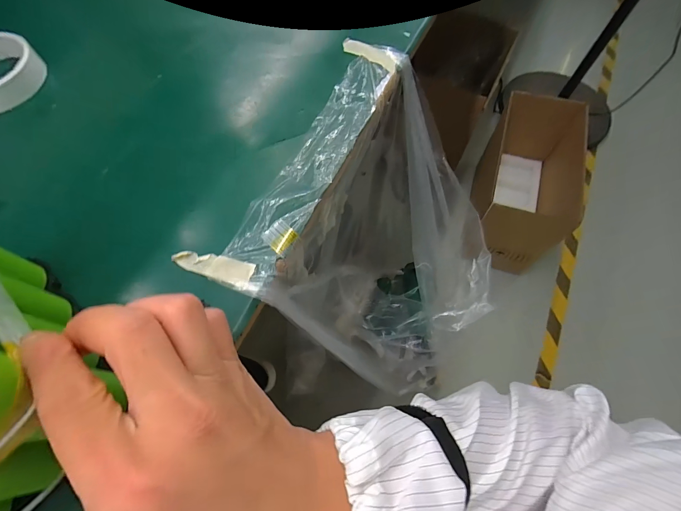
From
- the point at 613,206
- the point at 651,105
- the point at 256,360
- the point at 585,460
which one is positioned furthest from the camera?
the point at 613,206

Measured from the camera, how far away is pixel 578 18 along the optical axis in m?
1.57

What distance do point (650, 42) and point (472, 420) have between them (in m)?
1.40

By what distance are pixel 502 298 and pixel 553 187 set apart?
336 millimetres

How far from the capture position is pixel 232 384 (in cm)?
15.4

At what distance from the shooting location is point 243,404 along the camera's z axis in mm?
151

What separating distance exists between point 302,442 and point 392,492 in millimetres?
51

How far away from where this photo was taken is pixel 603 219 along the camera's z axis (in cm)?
132.0

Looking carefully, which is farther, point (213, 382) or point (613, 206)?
point (613, 206)

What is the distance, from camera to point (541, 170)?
1.02 m

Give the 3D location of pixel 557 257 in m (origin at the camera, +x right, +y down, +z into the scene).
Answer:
(0.641, 0.006, 0.973)

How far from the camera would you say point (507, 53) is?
89.7cm

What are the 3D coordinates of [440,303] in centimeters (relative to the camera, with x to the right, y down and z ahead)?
(17.0, 8.2, 55.9)

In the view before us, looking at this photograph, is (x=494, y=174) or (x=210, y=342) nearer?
(x=210, y=342)

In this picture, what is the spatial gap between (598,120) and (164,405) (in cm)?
145.5

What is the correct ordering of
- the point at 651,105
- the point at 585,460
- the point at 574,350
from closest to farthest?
the point at 585,460
the point at 651,105
the point at 574,350

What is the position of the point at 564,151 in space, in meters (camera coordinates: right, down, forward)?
(0.610, -0.283, 0.898)

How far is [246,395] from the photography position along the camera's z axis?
0.16 metres

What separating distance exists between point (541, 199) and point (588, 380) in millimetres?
1013

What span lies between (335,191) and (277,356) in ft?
1.91

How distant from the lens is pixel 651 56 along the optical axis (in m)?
1.02

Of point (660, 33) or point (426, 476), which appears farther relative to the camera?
point (660, 33)

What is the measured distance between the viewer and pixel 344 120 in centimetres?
28.3
